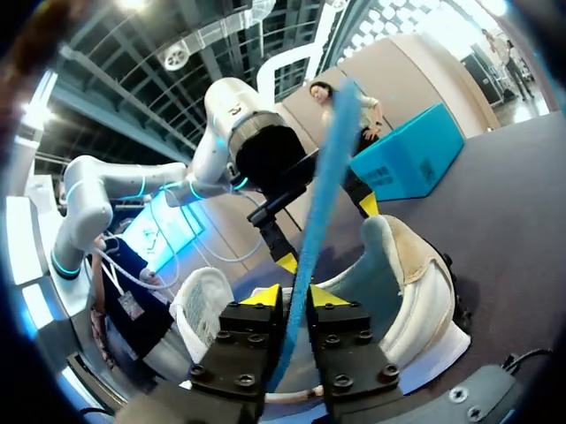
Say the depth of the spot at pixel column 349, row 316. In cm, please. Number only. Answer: 7.2
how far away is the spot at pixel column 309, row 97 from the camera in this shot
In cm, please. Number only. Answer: 172.7
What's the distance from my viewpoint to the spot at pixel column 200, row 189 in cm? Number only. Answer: 46.0
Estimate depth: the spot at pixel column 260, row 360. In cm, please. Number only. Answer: 5.1
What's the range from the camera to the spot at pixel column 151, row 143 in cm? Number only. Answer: 373.7
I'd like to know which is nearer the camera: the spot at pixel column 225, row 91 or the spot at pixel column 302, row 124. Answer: spot at pixel column 225, row 91
